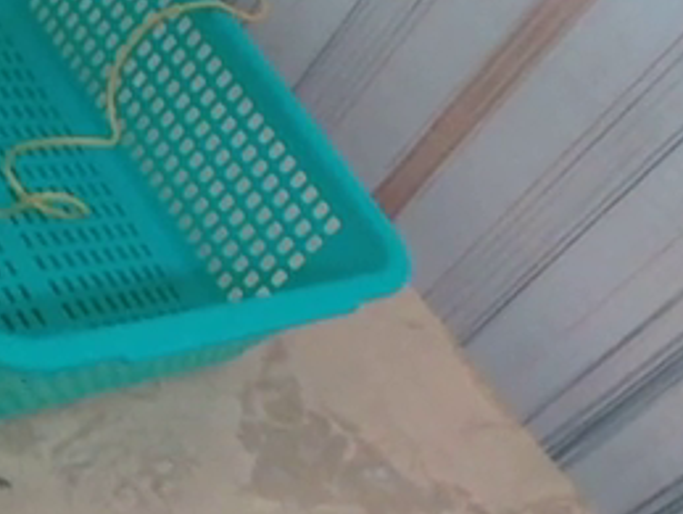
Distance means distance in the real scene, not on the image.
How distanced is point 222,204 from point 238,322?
0.176 m

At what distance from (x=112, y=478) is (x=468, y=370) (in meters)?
0.302

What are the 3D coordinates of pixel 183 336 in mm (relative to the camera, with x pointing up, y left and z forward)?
(-30, 60, 382)

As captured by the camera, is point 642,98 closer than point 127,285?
No

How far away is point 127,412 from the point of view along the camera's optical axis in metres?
0.482

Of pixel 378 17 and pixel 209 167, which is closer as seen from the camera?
pixel 209 167

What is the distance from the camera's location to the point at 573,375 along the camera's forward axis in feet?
2.412

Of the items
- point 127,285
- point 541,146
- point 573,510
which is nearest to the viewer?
point 127,285

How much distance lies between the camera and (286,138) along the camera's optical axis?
0.554 m

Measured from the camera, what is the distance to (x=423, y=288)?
31.17 inches

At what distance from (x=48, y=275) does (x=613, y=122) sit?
387 millimetres

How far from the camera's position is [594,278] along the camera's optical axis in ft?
2.358

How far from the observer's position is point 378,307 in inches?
26.53

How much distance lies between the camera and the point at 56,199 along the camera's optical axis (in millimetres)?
529

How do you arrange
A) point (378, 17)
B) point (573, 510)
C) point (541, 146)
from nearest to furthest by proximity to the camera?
point (573, 510)
point (541, 146)
point (378, 17)

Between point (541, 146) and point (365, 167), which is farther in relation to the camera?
point (365, 167)

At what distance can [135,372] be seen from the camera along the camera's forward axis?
455mm

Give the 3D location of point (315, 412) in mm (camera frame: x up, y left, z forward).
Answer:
(-86, 15, 566)

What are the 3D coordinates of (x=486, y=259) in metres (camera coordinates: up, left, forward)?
(-0.003, -0.104, 0.761)

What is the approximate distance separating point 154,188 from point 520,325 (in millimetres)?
298

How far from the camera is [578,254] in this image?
72.2 centimetres

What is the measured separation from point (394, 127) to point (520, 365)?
0.200 meters

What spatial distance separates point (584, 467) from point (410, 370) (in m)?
0.179
